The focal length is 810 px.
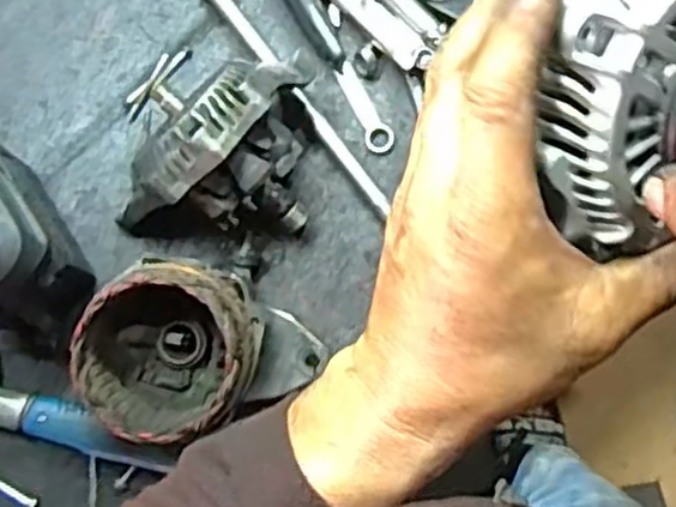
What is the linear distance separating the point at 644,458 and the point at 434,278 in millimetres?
1152

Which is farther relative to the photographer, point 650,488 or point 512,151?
point 650,488

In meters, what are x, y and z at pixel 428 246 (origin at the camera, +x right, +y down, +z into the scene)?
(0.032, -0.003, 0.281)

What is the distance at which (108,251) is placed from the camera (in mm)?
629

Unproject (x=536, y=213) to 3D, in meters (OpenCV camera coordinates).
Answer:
(0.066, -0.014, 0.267)

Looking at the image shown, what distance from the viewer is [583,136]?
0.876 feet

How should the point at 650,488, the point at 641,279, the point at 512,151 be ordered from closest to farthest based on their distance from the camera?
the point at 512,151, the point at 641,279, the point at 650,488

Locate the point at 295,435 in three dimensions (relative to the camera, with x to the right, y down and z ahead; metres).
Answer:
(-0.016, 0.069, 0.320)

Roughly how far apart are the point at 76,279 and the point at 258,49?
0.227 metres

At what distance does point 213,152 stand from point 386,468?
278mm

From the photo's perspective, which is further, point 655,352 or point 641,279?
point 655,352

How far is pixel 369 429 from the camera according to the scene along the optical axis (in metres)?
0.307

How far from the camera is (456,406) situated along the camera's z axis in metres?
0.294

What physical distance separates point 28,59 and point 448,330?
0.502 m

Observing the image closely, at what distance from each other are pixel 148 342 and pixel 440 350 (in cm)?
34.3

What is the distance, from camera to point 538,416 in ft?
4.243

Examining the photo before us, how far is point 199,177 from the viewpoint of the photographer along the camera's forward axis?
0.535 m

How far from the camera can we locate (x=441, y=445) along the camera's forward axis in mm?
304

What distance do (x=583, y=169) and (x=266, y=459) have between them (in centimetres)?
16.0

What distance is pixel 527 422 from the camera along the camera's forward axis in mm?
1296

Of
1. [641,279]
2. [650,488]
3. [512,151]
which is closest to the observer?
[512,151]

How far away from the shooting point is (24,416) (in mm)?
581
